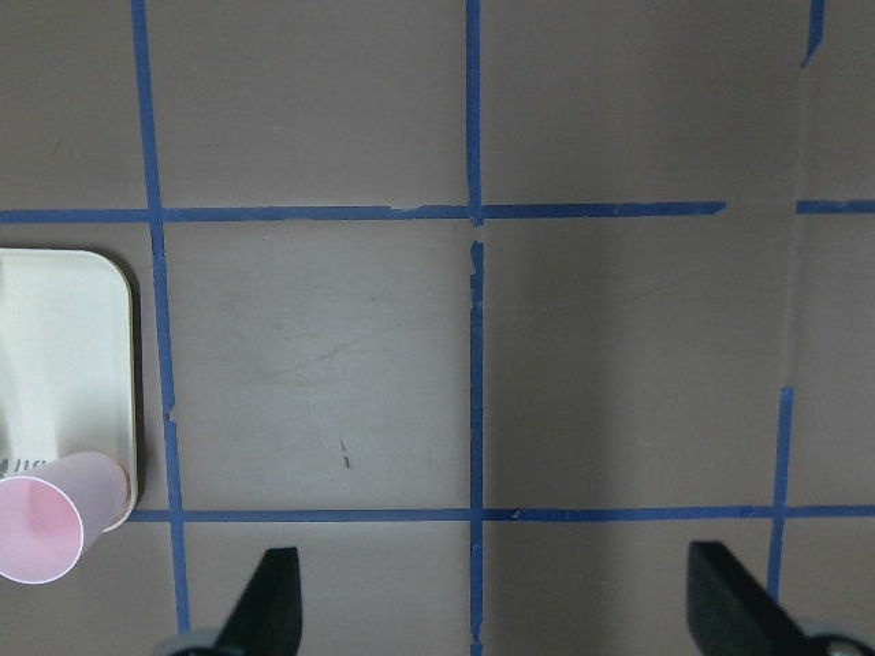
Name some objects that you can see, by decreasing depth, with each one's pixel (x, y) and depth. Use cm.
- white plastic tray: [67, 383], 49.3 cm
- pink cup: [51, 514], 46.9 cm

